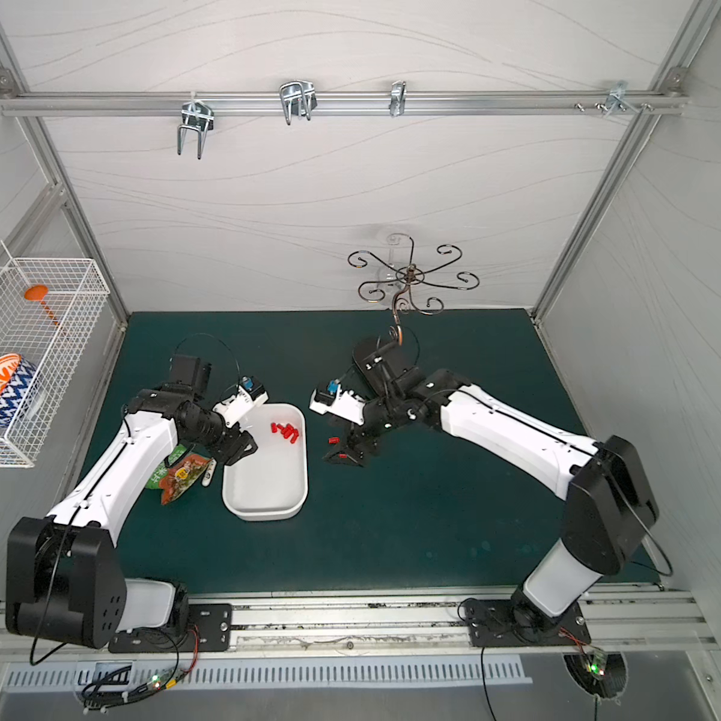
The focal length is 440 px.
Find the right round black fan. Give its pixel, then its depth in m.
(603, 673), 0.727 m
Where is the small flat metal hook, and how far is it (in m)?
(398, 102), 0.795 m
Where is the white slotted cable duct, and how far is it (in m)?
(500, 670), 0.718 m
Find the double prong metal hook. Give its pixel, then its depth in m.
(197, 115), 0.798 m
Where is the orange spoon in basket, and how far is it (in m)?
(38, 292), 0.809 m
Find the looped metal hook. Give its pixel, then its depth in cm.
(301, 95), 77.2 cm
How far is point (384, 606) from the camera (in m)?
0.784
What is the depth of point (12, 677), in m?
0.709
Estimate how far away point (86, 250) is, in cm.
106.0
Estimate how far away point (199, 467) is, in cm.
91.1
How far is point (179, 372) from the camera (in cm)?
68.1
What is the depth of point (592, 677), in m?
0.738
